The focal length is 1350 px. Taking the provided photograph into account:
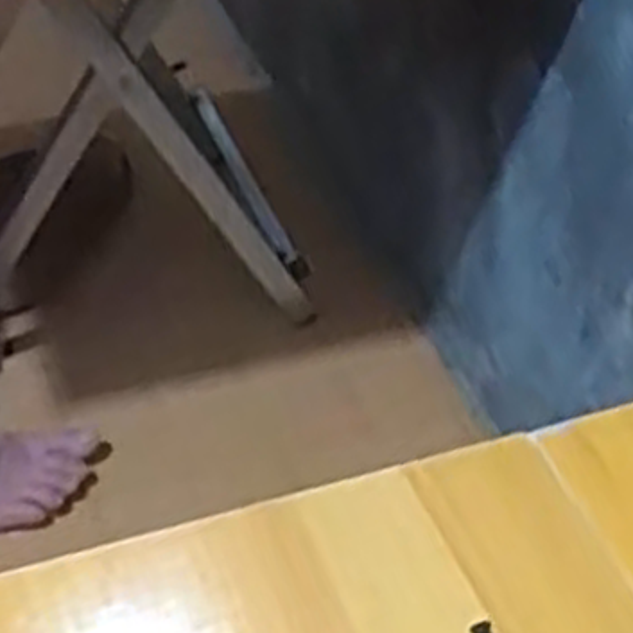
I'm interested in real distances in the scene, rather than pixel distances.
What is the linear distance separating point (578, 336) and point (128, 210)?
1.713 feet

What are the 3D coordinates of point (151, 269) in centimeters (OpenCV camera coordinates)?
(-16.2, -4.6, 132.4)

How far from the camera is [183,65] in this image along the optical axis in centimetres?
157.9

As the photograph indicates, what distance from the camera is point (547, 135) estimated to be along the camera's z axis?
1043 millimetres

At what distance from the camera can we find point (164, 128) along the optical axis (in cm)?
104.1

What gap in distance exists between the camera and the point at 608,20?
3.102 ft

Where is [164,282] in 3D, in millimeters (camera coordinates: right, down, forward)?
(-149, -34, 1319)

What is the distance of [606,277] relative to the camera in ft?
3.235

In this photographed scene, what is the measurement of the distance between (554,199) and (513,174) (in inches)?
2.63

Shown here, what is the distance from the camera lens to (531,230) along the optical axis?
1090 millimetres

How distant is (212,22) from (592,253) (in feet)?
2.237

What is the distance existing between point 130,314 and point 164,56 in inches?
16.02

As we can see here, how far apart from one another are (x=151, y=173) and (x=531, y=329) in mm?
457

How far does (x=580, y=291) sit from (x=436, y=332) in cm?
26.0

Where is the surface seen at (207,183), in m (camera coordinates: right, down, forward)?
(-0.087, -0.105, 1.065)

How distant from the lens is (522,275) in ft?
3.659

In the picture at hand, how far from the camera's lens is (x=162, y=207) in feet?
4.474

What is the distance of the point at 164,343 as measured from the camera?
4.201ft
